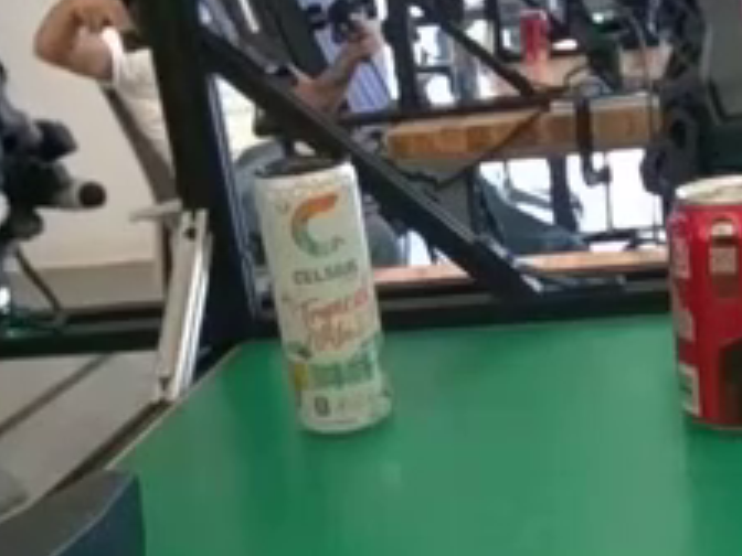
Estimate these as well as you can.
Turn the photo upside down with a half-turn. Is the red can @ <733, 216> then to the right or left of the silver can @ <313, 233>? Answer in JSON.
=> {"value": "left"}
Quick one: tapping the red can @ <733, 216> to move it nearer the silver can @ <313, 233>. right or left side, as seen in the image? Answer in JSON.
=> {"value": "right"}
